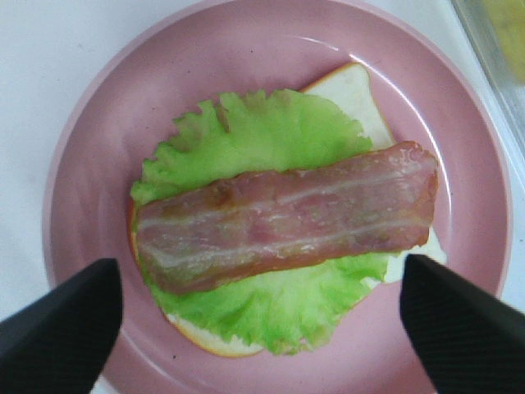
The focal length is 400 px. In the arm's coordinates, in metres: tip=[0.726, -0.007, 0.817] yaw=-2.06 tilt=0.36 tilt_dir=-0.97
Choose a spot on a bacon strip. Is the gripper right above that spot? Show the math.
Bacon strip: pixel (252, 223)
Where the gripper would land: (241, 255)
Error right in the picture ≈ 0.004 m
Error up in the picture ≈ 0.012 m
Picture right, in the arm's axes = (cos(yaw), sin(yaw)) = (cos(-2.06), sin(-2.06)) = (-0.470, -0.883)
Picture up, in the arm's axes = (-sin(yaw), cos(yaw)) = (0.883, -0.470)
Move = error right × picture right + error up × picture up = 0.004 × (-0.470, -0.883) + 0.012 × (0.883, -0.470) = (0.009, -0.009) m
New position = tip + move = (0.726, -0.007) + (0.009, -0.009) = (0.735, -0.016) m
Length of the move = √(0.009² + (-0.009)²) = 0.013 m
Lined up (within 0.02 m)? 0.013 < 0.02, so yes
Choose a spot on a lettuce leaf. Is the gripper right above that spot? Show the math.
Lettuce leaf: pixel (289, 311)
Where the gripper would land: (241, 255)
Error right in the picture ≈ 0.024 m
Error up in the picture ≈ -0.030 m
Picture right, in the arm's axes = (cos(yaw), sin(yaw)) = (cos(-2.06), sin(-2.06)) = (-0.470, -0.883)
Picture up, in the arm's axes = (-sin(yaw), cos(yaw)) = (0.883, -0.470)
Move = error right × picture right + error up × picture up = 0.024 × (-0.470, -0.883) + (-0.030) × (0.883, -0.470) = (-0.038, -0.007) m
New position = tip + move = (0.726, -0.007) + (-0.038, -0.007) = (0.688, -0.014) m
Length of the move = √((-0.038)² + (-0.007)²) = 0.039 m
Lined up (within 0.02 m)? 0.039 ≥ 0.02, so no
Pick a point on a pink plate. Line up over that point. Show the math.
Pink plate: pixel (239, 47)
Where the gripper would land: (241, 255)
Error right in the picture ≈ 0.003 m
Error up in the picture ≈ 0.089 m
Picture right, in the arm's axes = (cos(yaw), sin(yaw)) = (cos(-2.06), sin(-2.06)) = (-0.470, -0.883)
Picture up, in the arm's axes = (-sin(yaw), cos(yaw)) = (0.883, -0.470)
Move = error right × picture right + error up × picture up = 0.003 × (-0.470, -0.883) + 0.089 × (0.883, -0.470) = (0.077, -0.044) m
New position = tip + move = (0.726, -0.007) + (0.077, -0.044) = (0.803, -0.051) m
Length of the move = √(0.077² + (-0.044)²) = 0.089 m
Lined up already (within 0.02 m)? 0.089 ≥ 0.02, so no
